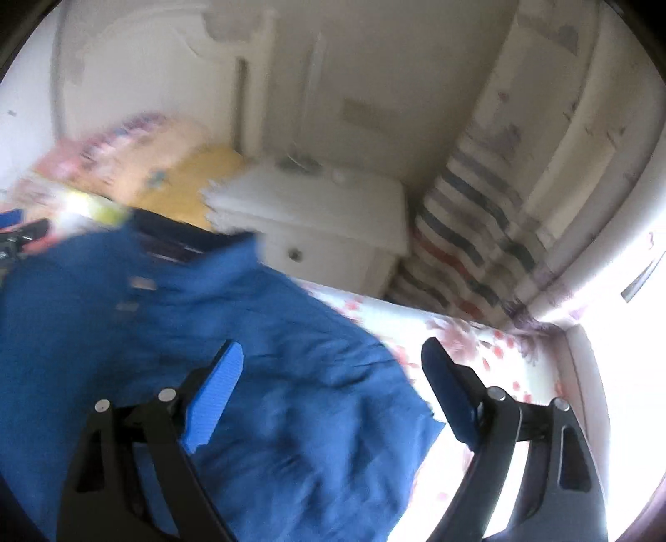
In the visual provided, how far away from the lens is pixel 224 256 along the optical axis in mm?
215

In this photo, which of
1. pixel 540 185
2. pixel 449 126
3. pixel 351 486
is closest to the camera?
pixel 351 486

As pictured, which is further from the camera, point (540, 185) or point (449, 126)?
point (449, 126)

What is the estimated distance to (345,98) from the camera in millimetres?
692

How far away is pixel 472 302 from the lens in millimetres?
516

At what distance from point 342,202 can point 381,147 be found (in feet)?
0.97

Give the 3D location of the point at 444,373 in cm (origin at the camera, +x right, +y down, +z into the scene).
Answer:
(4.2, 3.7, 8.4)

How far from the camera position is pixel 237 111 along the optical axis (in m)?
0.73

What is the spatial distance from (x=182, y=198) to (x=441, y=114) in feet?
2.72

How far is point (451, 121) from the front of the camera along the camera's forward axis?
0.67 m

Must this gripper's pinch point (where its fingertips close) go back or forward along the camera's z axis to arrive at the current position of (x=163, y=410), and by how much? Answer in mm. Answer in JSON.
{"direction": "back", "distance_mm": 72}

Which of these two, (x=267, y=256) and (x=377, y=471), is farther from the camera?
(x=267, y=256)

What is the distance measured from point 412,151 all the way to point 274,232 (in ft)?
1.78

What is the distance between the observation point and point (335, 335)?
0.664 ft

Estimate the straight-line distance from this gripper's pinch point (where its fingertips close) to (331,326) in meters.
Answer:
0.08

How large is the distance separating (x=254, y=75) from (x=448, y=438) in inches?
38.71

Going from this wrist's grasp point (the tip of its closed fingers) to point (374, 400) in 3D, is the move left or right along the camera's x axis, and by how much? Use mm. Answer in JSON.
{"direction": "right", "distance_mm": 28}

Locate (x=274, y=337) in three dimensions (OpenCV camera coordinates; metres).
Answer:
(-0.044, 0.048, 0.189)

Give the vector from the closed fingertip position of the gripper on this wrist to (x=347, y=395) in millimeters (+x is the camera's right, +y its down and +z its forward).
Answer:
(9, 46, 35)

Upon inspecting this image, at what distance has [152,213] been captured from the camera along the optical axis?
26.8 centimetres

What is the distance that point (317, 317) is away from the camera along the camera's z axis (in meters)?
0.21

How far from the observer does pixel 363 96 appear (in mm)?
678

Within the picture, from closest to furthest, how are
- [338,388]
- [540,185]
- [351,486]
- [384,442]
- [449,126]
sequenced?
[351,486]
[384,442]
[338,388]
[540,185]
[449,126]

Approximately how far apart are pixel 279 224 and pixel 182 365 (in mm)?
498

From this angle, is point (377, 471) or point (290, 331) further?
point (290, 331)

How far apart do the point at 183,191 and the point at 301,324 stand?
2.119ft

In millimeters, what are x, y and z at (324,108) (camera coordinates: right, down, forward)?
(-26, -547, 725)
